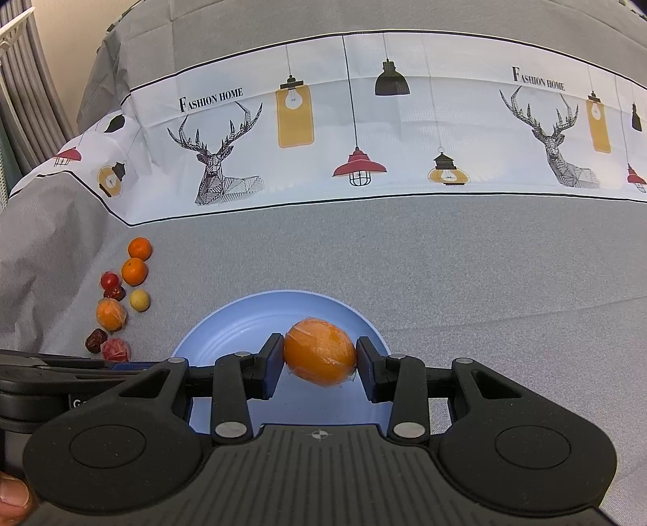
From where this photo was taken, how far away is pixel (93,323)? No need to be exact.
319mm.
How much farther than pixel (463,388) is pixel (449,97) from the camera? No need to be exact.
334mm.
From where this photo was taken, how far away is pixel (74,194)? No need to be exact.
358mm.
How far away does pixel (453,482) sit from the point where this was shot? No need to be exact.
41mm.
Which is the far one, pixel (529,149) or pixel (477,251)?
Pixel (529,149).
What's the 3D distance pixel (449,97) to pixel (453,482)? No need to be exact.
525mm.
